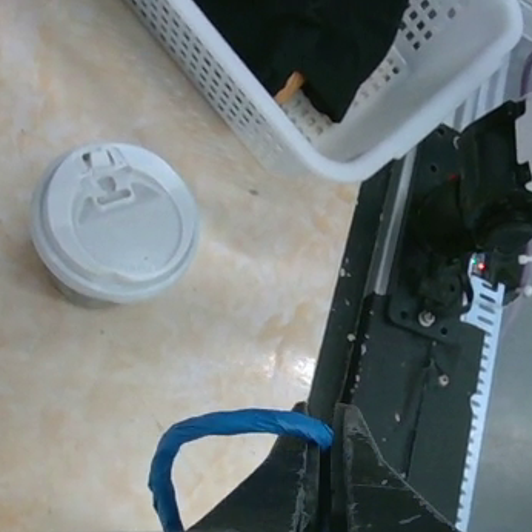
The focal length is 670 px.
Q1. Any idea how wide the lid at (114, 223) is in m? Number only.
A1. 0.086

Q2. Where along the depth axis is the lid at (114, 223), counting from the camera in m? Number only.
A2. 0.355

